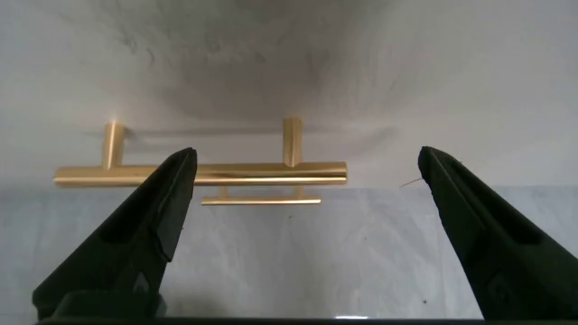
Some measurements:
- How far away from the viewer does the point at (319, 263) sit?
- ~548 mm
- Any idea how far the point at (97, 272) is from the point at (173, 286)?
- ~548 mm
- Taking 300 mm as the threshold, is the point at (270, 108) beyond it from the camera?
- no
